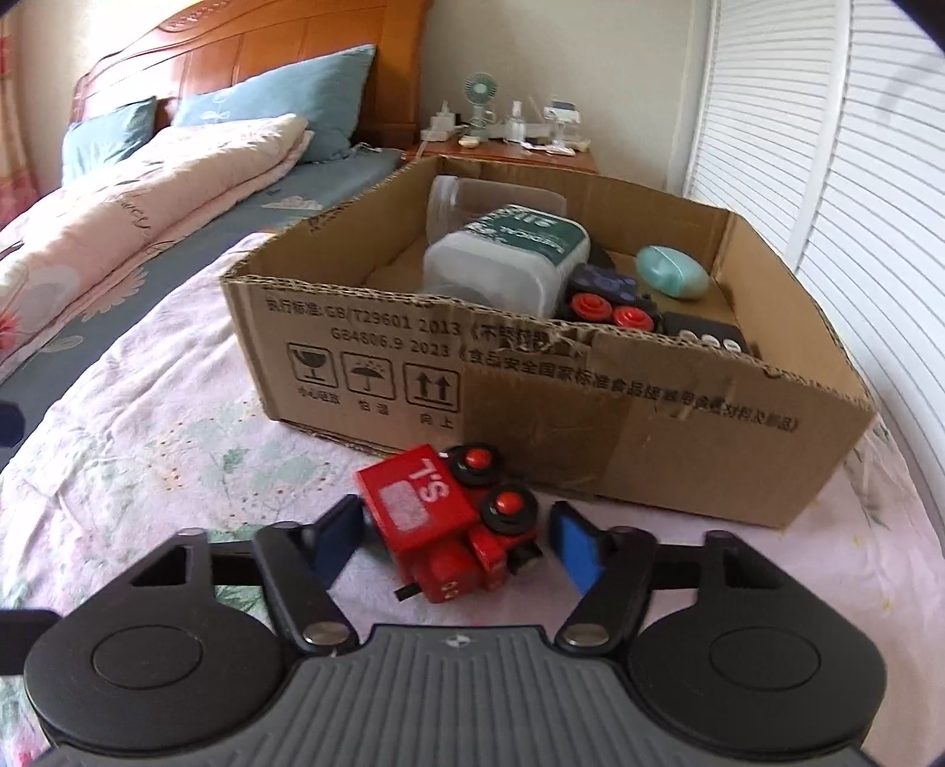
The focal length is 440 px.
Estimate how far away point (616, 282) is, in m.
0.210
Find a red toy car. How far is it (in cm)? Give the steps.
Pixel: (458, 528)
Edges: (385, 542), (530, 492)
Size in the image = √((530 − 385)² + (542 − 492)²) = 153 px
Real size ≈ 4.5 cm
Depth = focal length × real size / size in the image = 440 × 4.5 / 153 = 12.9 cm
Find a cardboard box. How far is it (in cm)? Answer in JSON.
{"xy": [638, 416], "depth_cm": 13.4}
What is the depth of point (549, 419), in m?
0.145
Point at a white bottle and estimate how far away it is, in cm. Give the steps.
Pixel: (517, 254)
Edges: (442, 238), (569, 274)
Size in the image = √((569 − 442)² + (274 − 238)²) = 132 px
Real size ≈ 6.4 cm
Depth = focal length × real size / size in the image = 440 × 6.4 / 132 = 21.3 cm
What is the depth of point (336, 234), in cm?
21.5
